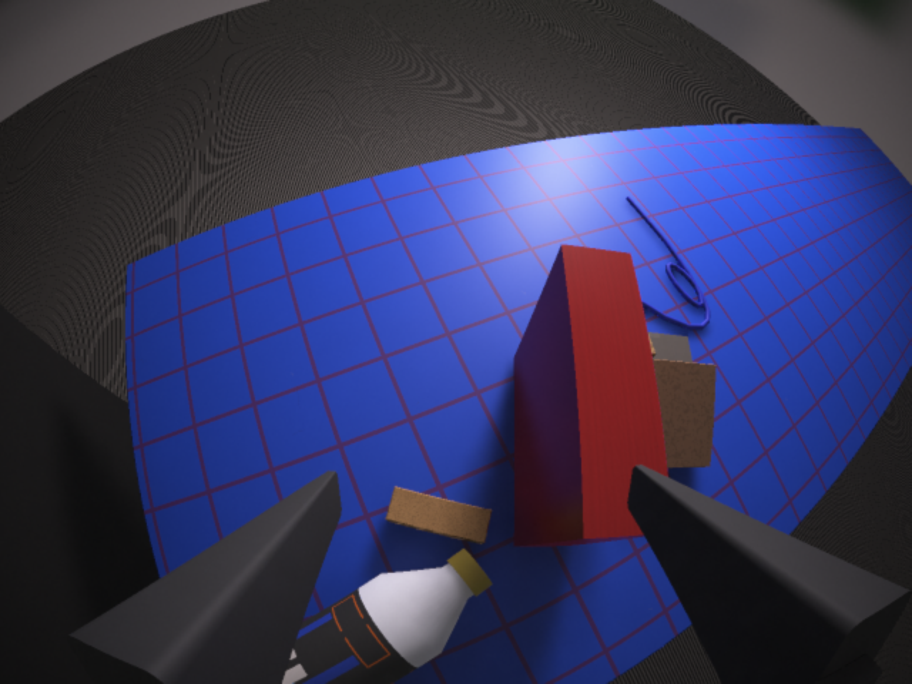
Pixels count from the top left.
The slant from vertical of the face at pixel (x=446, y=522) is 90°.
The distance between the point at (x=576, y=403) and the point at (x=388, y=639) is 16.3cm.
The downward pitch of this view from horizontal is 62°.
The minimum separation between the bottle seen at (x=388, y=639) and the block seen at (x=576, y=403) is 3.2cm.
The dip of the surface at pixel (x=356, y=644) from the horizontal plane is 8°.
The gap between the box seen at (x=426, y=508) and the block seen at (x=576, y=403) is 1.9cm.
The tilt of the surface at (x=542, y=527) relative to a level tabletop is 90°.
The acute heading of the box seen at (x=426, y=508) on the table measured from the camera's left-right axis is 13°.
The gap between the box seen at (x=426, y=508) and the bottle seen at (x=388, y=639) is 0.9cm.
